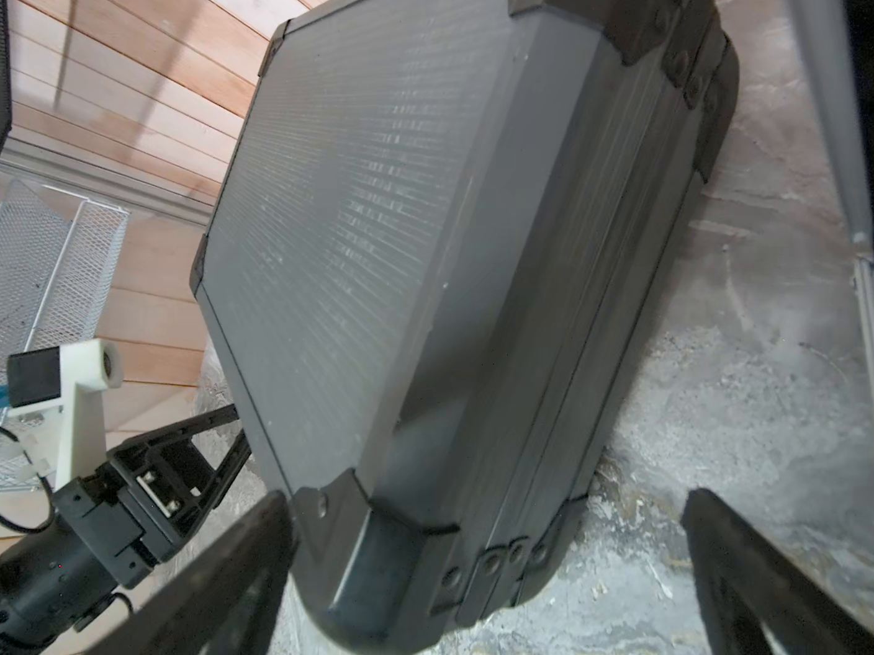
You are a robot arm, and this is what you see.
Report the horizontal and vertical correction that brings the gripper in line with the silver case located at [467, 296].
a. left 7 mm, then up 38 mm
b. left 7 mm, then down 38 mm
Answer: a
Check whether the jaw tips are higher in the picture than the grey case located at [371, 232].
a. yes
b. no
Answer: b
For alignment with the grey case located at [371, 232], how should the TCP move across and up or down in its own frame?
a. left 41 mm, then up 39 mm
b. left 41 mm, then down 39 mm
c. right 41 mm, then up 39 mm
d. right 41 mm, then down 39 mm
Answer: a
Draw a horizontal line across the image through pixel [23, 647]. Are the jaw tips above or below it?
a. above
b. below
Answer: a
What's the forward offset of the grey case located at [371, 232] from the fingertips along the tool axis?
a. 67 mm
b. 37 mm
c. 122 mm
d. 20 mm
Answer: a
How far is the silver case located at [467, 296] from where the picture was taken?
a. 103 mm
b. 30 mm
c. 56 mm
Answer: a
